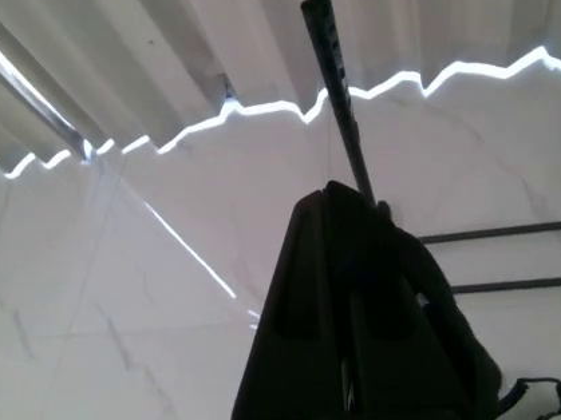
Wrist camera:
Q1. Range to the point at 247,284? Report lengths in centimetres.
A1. The point at 247,284 sits about 117.8 centimetres away.

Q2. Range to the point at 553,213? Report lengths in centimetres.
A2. The point at 553,213 sits about 102.5 centimetres away.

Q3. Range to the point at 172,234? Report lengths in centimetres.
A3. The point at 172,234 sits about 136.1 centimetres away.

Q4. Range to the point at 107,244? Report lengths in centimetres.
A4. The point at 107,244 sits about 142.3 centimetres away.

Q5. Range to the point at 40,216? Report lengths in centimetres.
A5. The point at 40,216 sits about 159.0 centimetres away.

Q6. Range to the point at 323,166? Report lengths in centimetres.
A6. The point at 323,166 sits about 132.7 centimetres away.

